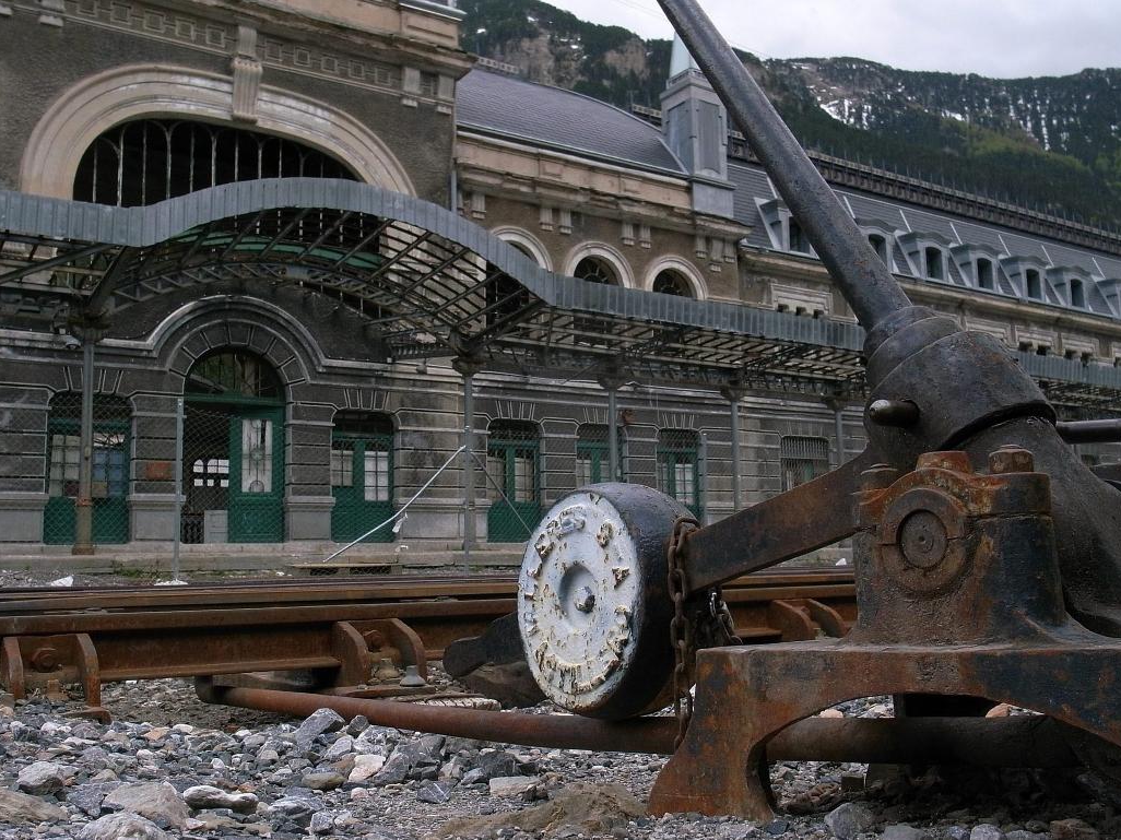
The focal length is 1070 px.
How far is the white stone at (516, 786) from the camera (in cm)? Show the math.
Edges: (488, 785), (539, 782)
Real size ≈ 18.0 cm
Size in pixels = √((539 - 488)² + (785 - 782)²) = 51 px
Distance from the camera = focal length × real size / size in pixels = 1070 × 18.0 / 51 = 377.6 cm
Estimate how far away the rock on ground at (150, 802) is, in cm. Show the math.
Edges: (108, 793), (189, 818)
Real size ≈ 24.6 cm
Size in pixels = √((189 - 108)² + (818 - 793)²) = 85 px
Distance from the camera = focal length × real size / size in pixels = 1070 × 24.6 / 85 = 309.7 cm
